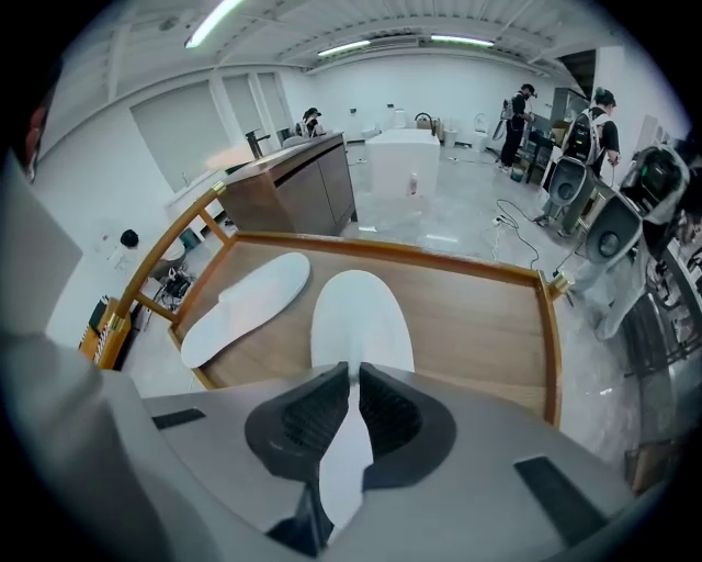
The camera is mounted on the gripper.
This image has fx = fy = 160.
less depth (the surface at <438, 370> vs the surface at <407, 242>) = The surface at <438, 370>.
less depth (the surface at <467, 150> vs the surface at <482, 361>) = The surface at <482, 361>.
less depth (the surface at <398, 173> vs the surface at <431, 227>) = The surface at <431, 227>.
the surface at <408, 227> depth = 1.34 m.
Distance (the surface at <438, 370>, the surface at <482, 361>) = 0.05 m.
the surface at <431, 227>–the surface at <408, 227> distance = 0.20 m.
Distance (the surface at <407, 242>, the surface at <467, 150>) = 3.98 m.
